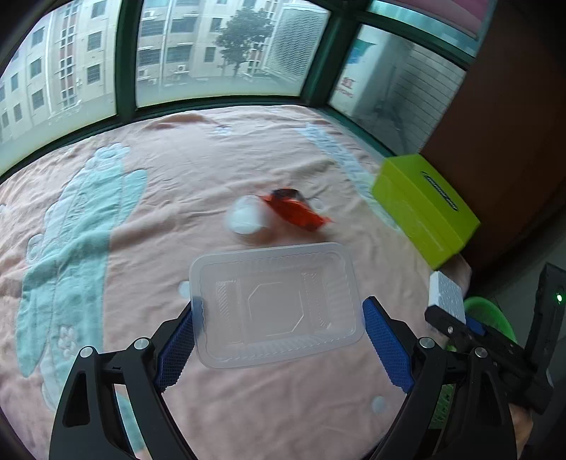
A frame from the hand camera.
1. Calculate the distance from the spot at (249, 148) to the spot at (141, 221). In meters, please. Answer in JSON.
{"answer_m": 0.253}
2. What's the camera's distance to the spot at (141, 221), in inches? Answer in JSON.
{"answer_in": 9.4}
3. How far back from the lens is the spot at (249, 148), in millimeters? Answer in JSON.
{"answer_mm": 399}
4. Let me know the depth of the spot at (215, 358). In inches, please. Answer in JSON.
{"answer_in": 3.7}
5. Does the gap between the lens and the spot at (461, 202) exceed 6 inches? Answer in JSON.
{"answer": true}
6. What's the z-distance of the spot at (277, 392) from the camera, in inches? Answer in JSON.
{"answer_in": 6.7}
